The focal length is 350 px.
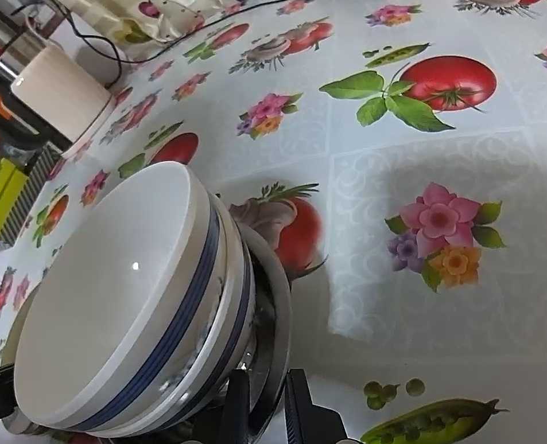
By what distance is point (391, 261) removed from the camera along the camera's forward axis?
0.159 metres

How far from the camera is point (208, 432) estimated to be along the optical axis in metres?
0.076

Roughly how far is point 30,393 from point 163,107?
37.6 cm

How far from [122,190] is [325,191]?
11.1 cm

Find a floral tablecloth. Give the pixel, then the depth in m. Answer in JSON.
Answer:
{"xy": [462, 139], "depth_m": 0.175}

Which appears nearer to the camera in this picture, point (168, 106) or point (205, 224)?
point (205, 224)

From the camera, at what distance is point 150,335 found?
0.274ft

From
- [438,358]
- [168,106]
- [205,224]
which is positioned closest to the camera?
[205,224]

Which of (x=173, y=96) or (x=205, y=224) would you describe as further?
(x=173, y=96)

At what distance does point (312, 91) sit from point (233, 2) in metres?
0.414

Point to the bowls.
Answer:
(124,323)

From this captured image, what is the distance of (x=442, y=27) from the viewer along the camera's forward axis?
0.243 metres

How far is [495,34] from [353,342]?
25.8 cm

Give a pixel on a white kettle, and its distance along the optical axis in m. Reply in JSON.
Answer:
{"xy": [61, 90], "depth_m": 0.479}

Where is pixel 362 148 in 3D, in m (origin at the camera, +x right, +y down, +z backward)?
(0.053, -0.046, -0.207)

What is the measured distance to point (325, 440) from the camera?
73 mm

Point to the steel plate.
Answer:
[273,334]

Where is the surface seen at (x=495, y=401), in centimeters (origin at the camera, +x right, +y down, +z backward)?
(8.6, 6.3, -10.3)

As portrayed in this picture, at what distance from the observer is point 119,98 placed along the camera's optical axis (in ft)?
1.911

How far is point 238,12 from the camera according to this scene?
0.512 m

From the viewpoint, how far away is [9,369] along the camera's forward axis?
0.400ft
